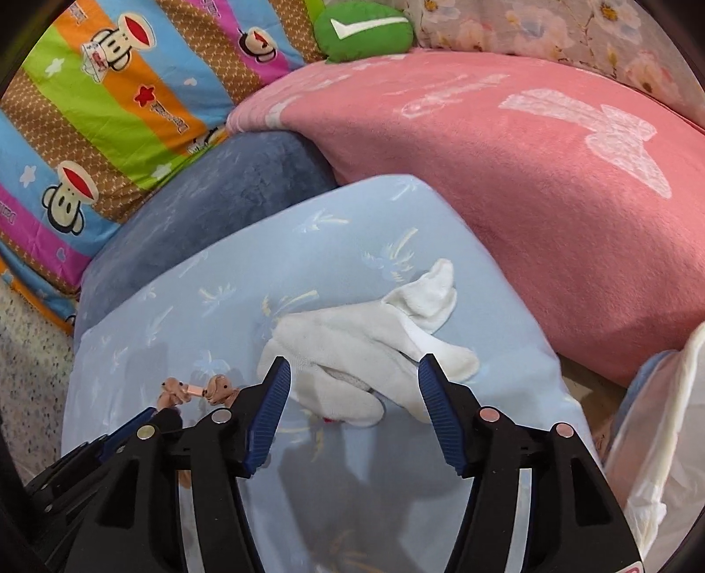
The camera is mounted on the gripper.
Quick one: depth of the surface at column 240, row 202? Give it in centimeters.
48 cm
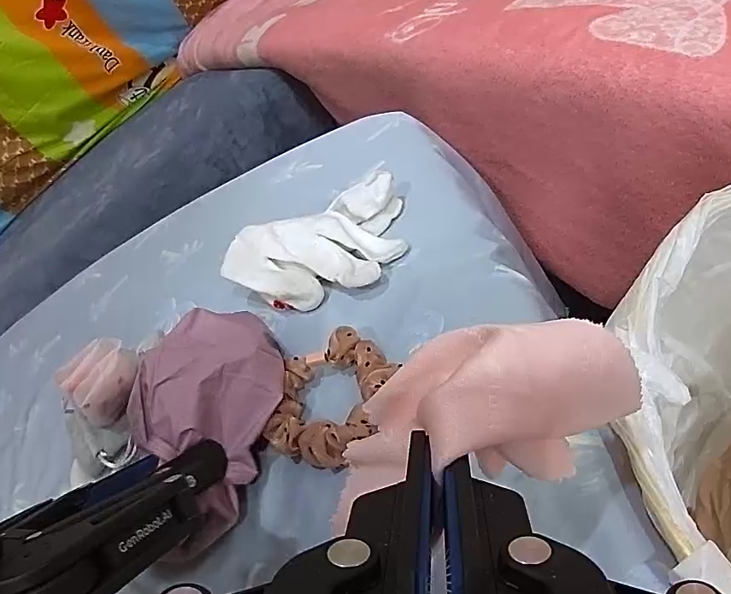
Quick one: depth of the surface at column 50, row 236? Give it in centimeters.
69 cm
